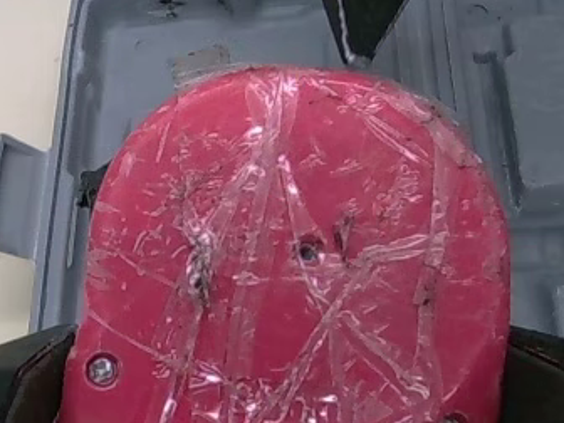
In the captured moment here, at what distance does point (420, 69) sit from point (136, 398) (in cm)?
16.5

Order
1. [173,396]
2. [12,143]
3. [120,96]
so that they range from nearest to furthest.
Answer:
[173,396], [12,143], [120,96]

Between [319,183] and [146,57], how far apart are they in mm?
175

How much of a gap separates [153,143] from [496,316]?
0.052 metres

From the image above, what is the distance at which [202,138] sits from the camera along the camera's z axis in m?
0.093

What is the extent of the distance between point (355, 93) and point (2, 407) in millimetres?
61

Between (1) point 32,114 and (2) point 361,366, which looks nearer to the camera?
(2) point 361,366

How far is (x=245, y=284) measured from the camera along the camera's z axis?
8.7 centimetres

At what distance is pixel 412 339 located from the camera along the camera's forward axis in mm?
87

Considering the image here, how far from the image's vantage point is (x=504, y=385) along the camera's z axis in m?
0.092

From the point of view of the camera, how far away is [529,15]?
0.771 ft

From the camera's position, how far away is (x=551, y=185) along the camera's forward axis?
20.0 centimetres

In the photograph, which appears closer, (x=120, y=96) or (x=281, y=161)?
(x=281, y=161)

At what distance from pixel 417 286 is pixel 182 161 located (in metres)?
0.036

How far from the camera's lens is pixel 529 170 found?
202 millimetres

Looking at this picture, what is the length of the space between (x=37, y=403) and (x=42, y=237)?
0.443 ft

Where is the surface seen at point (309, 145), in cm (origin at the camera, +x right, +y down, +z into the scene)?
(0.4, -0.9, 9.3)

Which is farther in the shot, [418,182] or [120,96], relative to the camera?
[120,96]

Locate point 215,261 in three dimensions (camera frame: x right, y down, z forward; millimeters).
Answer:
(-9, 7, 88)

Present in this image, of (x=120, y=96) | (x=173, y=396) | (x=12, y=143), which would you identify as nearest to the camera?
(x=173, y=396)

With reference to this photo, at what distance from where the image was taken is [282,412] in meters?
0.083

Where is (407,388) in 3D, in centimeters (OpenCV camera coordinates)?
(1.6, 2.3, 8.5)

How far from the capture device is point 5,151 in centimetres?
20.6
